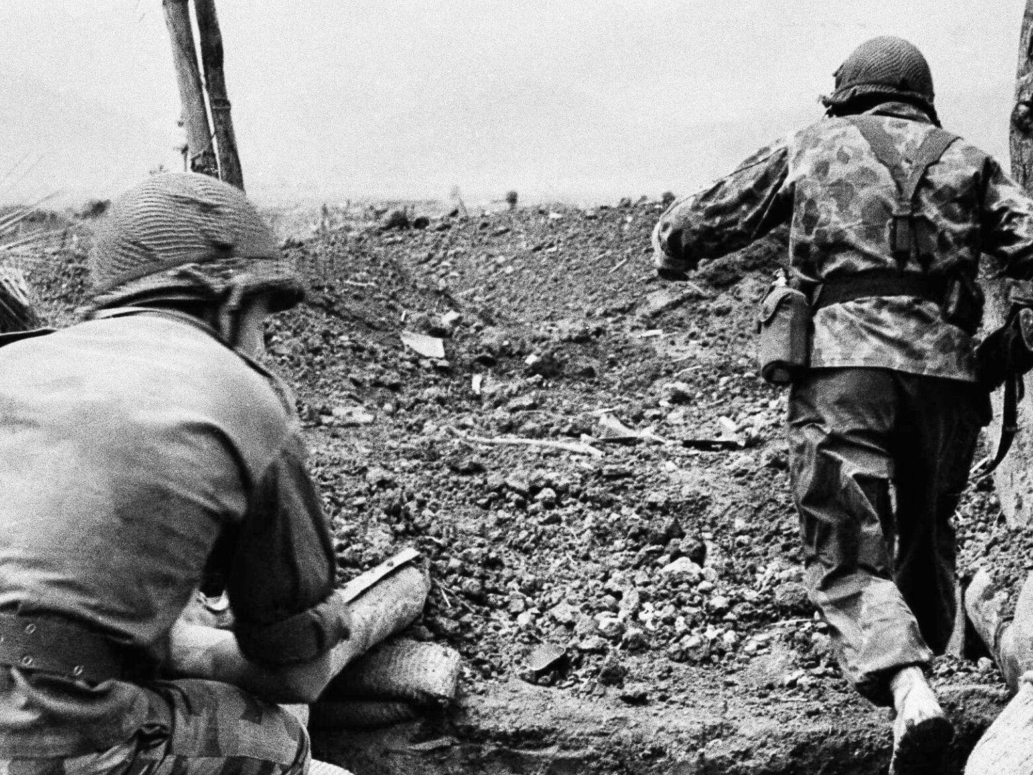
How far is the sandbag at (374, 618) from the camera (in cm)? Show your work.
Endpoints: (423, 559), (333, 678)
Actual size ≈ 36.2 cm
Apparent size = sqrt((423 - 333)^2 + (678 - 559)^2) = 149 px
Focal length ≈ 1780 px
Depth = focal length * actual size / apparent size = 1780 * 36.2 / 149 = 432.5 cm
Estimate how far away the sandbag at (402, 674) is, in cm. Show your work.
Endpoints: (331, 682), (456, 694)
Actual size ≈ 31.1 cm
Apparent size = sqrt((456 - 331)^2 + (694 - 682)^2) = 126 px
Depth = focal length * actual size / apparent size = 1780 * 31.1 / 126 = 439.3 cm
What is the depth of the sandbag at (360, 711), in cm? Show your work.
Endpoints: (310, 713), (420, 713)
Actual size ≈ 27.0 cm
Apparent size = 420 - 310 = 110 px
Depth = focal length * actual size / apparent size = 1780 * 27.0 / 110 = 436.9 cm
